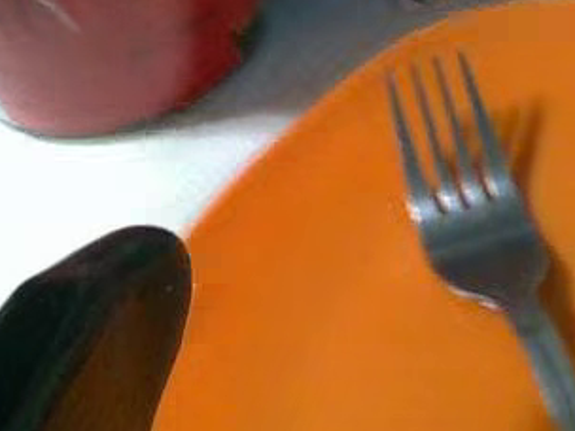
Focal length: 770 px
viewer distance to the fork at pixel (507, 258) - 16.5 cm
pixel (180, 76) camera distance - 23.0 cm
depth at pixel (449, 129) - 19.0 cm
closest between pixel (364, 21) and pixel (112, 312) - pixel (112, 312)
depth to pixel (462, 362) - 15.7 cm
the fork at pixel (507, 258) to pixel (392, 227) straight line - 2.9 cm
